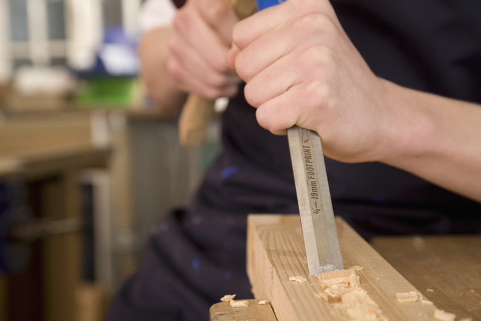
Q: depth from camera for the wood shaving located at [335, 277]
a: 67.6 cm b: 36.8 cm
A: b
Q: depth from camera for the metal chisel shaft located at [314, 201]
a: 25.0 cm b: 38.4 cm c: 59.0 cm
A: b
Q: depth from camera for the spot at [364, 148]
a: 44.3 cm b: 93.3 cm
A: a
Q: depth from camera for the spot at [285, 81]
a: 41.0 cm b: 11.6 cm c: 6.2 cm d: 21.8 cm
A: a
